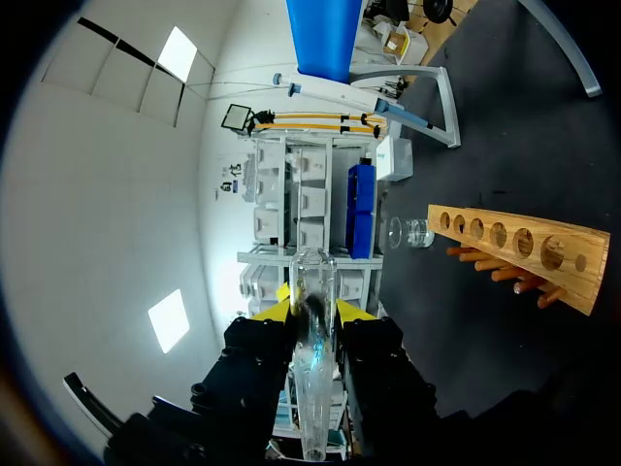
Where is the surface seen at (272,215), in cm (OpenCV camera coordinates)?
(-39.3, -10.7, 186.0)

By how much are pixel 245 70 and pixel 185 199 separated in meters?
1.95

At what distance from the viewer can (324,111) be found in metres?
2.16

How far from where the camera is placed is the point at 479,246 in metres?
0.14

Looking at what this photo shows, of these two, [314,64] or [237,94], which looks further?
[237,94]

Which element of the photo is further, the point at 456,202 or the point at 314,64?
the point at 456,202

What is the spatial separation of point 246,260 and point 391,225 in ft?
5.71

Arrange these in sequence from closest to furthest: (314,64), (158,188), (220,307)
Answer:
(314,64) < (158,188) < (220,307)

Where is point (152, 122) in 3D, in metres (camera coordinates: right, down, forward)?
(-1.594, -1.021, 1.340)

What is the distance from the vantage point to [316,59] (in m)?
0.19

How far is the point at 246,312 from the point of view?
103.11 inches

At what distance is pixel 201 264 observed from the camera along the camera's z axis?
8.311ft

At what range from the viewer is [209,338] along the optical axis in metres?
2.57

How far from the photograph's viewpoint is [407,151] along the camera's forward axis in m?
0.46

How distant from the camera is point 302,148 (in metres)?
2.12

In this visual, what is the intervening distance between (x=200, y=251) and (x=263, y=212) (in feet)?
4.57

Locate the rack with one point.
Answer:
[524, 244]

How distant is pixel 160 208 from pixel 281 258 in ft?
4.63
